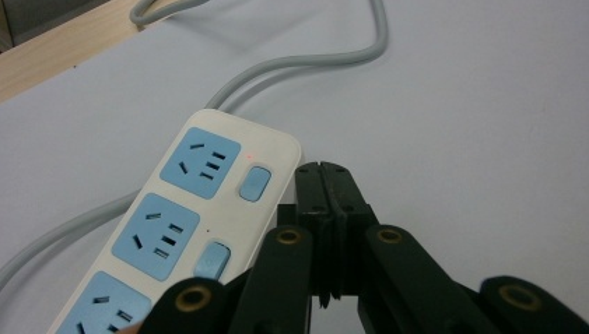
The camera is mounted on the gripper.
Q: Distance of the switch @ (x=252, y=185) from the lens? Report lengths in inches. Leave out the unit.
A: 5.9
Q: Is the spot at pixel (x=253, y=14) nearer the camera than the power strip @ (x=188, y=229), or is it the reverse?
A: power strip @ (x=188, y=229)
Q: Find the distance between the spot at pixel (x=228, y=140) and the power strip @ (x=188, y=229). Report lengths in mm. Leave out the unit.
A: 50
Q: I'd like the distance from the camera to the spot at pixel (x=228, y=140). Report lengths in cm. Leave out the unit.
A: 16.3
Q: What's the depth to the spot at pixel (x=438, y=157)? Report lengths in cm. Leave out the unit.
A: 17.8
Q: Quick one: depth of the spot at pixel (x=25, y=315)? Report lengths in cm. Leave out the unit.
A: 16.6
